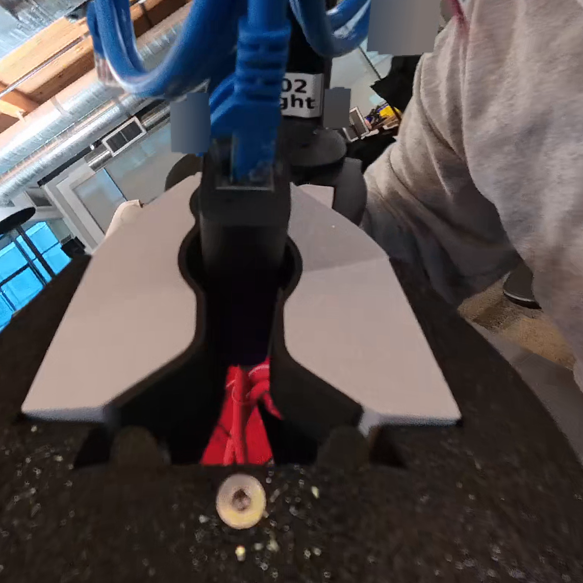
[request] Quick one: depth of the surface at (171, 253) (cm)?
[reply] 9.2 cm
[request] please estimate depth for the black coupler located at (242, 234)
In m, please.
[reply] 0.082 m
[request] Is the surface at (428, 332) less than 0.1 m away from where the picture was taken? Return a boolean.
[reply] True
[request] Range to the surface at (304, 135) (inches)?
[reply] 8.3 in
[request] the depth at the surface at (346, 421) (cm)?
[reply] 7.2 cm
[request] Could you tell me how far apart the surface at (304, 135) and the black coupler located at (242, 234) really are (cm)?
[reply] 14.9 cm
